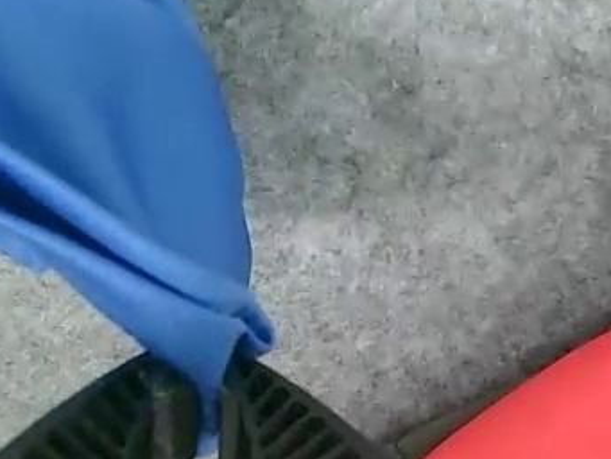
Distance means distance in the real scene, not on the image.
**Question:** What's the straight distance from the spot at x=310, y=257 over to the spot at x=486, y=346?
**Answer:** 2.5 in

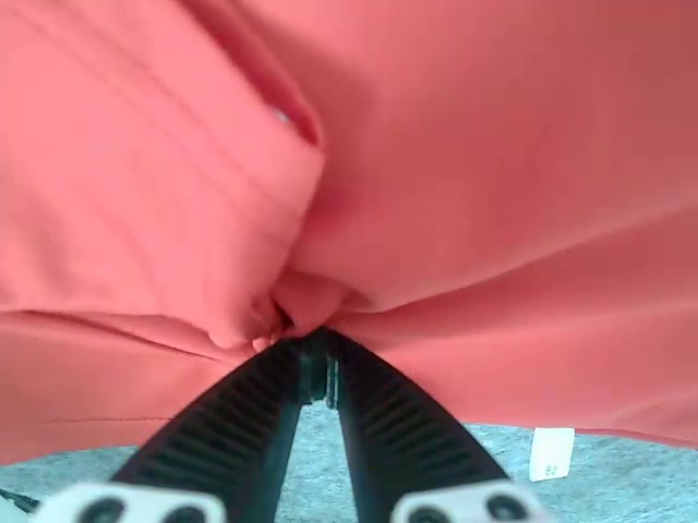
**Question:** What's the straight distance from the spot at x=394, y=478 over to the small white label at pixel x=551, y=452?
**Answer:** 5.2 in

